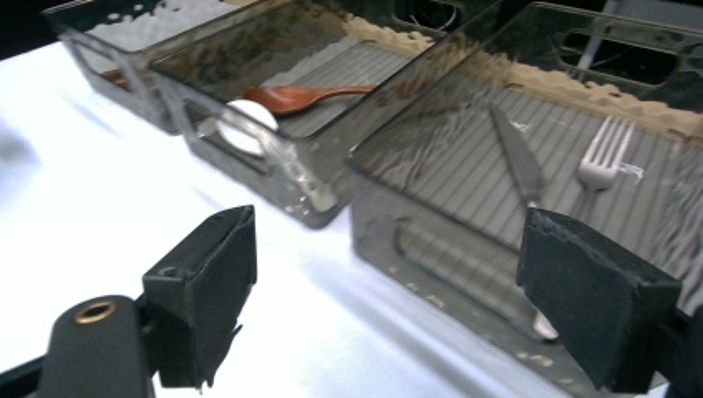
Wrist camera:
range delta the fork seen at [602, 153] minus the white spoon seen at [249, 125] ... 7.8 centimetres
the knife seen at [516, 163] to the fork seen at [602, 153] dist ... 7.3 centimetres
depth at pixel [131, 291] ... 21.6 centimetres
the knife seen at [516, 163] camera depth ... 27.5 centimetres
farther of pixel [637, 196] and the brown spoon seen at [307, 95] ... the brown spoon seen at [307, 95]
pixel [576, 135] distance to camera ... 30.0 centimetres
